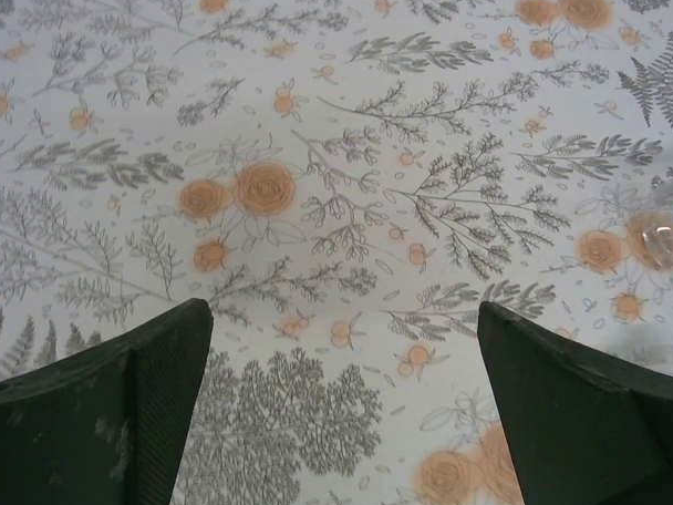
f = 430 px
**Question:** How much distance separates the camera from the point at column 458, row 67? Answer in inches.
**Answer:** 12.6 in.

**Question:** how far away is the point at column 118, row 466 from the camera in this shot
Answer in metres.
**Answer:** 0.092 m.

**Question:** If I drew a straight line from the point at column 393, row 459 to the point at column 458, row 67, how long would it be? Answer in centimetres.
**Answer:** 27.2 cm.

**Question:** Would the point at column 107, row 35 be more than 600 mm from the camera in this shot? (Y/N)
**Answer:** N.

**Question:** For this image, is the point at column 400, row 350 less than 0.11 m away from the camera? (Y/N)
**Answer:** N.

